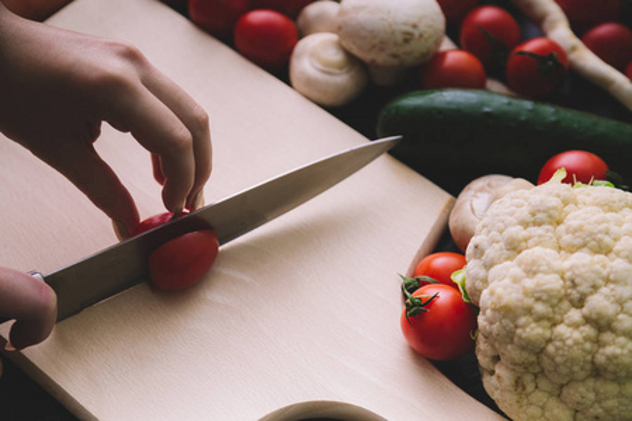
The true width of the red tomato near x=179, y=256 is 4.1cm.
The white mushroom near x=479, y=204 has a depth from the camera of 49.9cm.
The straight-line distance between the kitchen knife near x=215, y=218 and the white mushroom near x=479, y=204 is 14.2cm.
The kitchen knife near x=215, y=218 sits 48.2cm from the camera.
